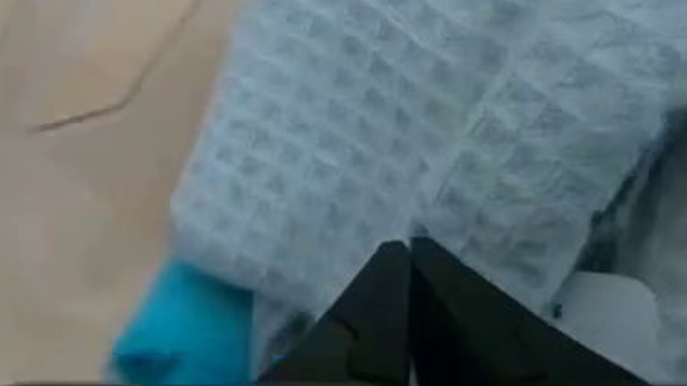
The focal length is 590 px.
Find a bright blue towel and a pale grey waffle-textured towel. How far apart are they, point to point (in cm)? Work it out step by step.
Bright blue towel: at (185, 339), depth ≈ 13.4 cm
Pale grey waffle-textured towel: at (535, 78), depth ≈ 10.5 cm
Offset across the image ≈ 9.0 cm
Depth offset = 13.4 - 10.5 = 2.9 cm
Straight-line distance = sqrt(offset across the image^2 + depth offset^2) = sqrt(9.0^2 + 2.9^2) = 9.5 cm
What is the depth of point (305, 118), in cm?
12.0
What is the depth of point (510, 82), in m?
0.106
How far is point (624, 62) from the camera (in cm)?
10.2
